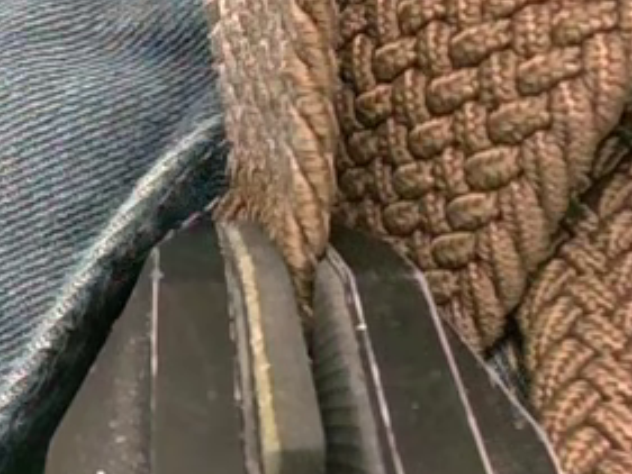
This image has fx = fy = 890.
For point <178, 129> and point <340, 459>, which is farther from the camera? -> point <178, 129>
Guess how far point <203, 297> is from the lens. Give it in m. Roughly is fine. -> approx. 0.07 m
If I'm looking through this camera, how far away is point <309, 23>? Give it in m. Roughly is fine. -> approx. 0.07 m
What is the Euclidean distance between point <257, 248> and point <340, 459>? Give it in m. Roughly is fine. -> approx. 0.02 m
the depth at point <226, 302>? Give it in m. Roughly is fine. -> approx. 0.07 m
